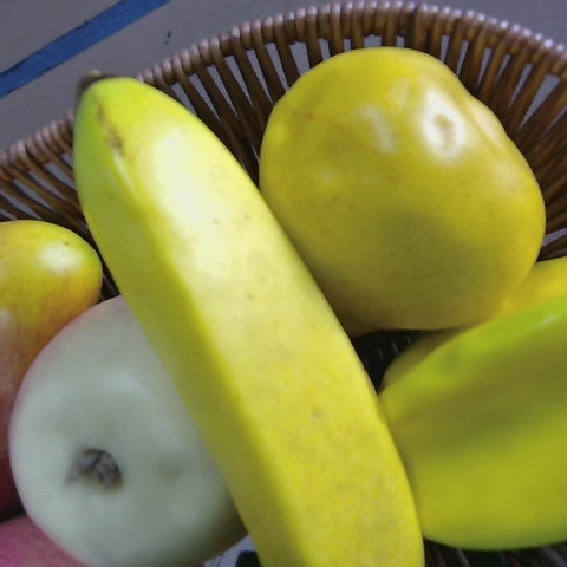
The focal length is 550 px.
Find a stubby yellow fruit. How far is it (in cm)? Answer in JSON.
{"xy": [397, 183], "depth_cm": 11.4}
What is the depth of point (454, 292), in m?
0.13
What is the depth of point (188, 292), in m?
0.11
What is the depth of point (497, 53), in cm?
14.8
